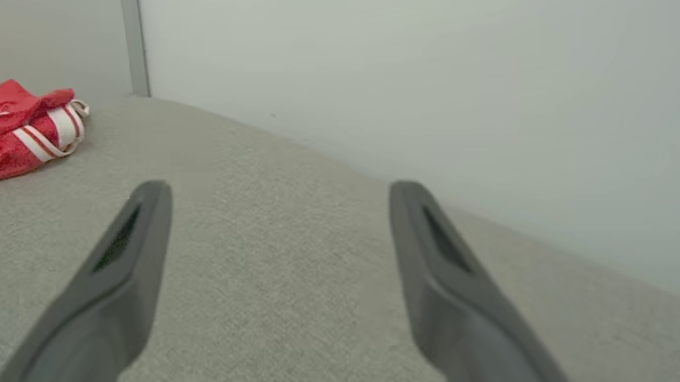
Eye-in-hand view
Q1. Point (x=144, y=29) vs point (x=679, y=117): is the first one nearer the camera?
A1. no

Q2. How far does the camera sit from point (x=627, y=271)? Report lengths in centimetres. Just the number.
A2. 55.2

Q3. Identify whichever of point (x=97, y=293) and point (x=21, y=222) lies farther from the camera.
A3. point (x=21, y=222)

